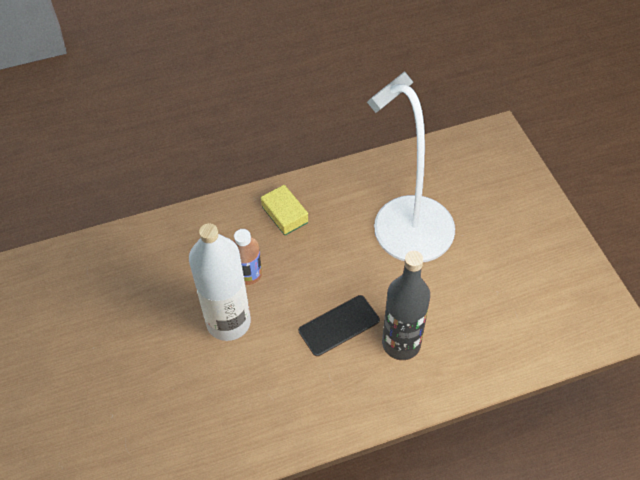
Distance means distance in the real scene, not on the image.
(1) Measure how far point x=158, y=402 and point x=478, y=428 are from each other. Round it.
Solution: 1.0 metres
(2) Which is farther out, point x=478, y=428 or the bottle @ x=248, y=256?
Solution: point x=478, y=428
(3) Measured from the camera, is point x=236, y=127 farther than the sponge @ x=284, y=210? Answer yes or no.
Solution: yes
